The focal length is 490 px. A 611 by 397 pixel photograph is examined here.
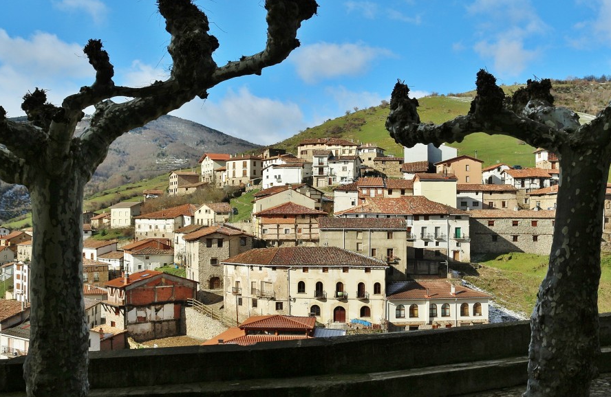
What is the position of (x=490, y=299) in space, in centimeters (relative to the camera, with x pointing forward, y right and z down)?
(4015, 1522, 835)

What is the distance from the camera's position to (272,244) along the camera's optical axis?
54.6m

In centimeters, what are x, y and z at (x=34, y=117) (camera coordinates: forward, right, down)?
(467, -261, -78)

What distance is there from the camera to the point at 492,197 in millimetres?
64630

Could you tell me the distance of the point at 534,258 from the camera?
51395 millimetres

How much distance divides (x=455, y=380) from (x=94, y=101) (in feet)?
17.5

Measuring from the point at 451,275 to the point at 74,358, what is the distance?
150 feet

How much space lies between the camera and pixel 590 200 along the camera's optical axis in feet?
14.4

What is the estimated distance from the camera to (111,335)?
119 ft

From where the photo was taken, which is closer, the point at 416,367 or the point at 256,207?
the point at 416,367

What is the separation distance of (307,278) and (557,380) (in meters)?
34.8

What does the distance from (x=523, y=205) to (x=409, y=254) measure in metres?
26.2

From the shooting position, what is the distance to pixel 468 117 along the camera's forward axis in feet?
17.4

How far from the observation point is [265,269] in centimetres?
4011

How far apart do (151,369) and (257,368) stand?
1324 millimetres

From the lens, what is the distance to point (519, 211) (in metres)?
56.5

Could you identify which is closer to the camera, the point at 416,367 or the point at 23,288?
the point at 416,367

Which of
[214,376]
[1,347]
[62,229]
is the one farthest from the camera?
[1,347]

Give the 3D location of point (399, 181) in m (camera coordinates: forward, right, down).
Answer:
(64.28, 12.44, -2.24)

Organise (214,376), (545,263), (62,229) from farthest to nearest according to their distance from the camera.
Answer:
(545,263) → (214,376) → (62,229)

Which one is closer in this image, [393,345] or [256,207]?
[393,345]

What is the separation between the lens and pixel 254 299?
40.6 meters

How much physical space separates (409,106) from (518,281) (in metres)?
43.0
